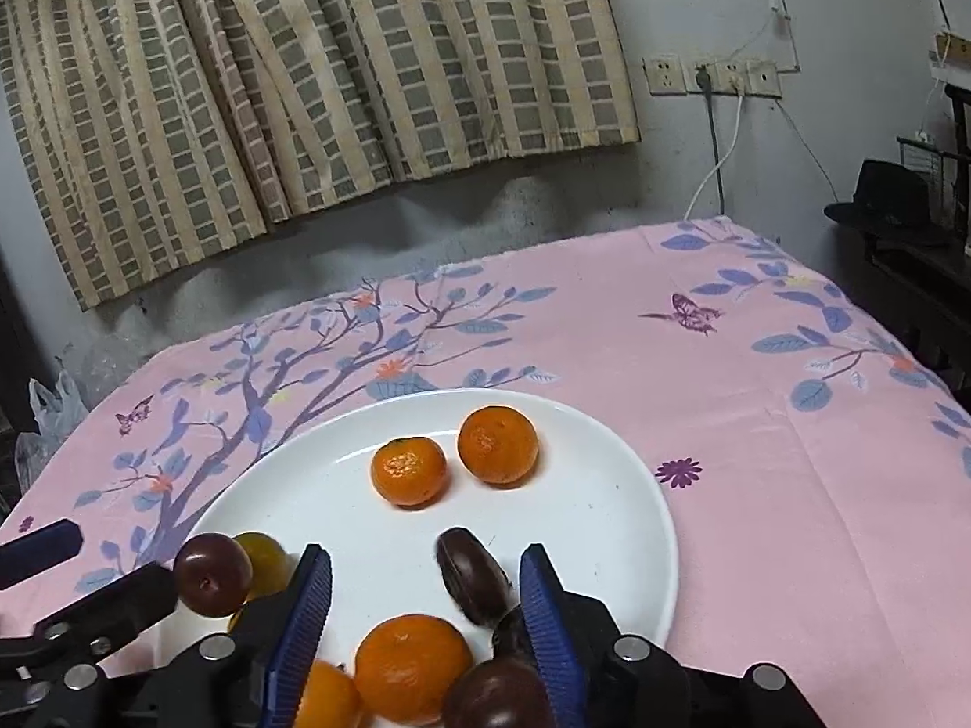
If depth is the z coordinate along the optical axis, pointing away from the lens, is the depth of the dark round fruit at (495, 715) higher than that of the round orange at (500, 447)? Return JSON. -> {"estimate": "no"}
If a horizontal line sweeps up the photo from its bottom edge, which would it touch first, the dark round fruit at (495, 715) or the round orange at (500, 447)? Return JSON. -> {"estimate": "the dark round fruit"}
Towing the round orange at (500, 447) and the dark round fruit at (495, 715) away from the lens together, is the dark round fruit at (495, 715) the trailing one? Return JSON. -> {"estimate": "yes"}
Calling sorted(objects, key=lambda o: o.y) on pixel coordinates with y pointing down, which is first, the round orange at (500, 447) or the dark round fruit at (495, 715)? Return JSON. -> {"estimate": "the round orange"}
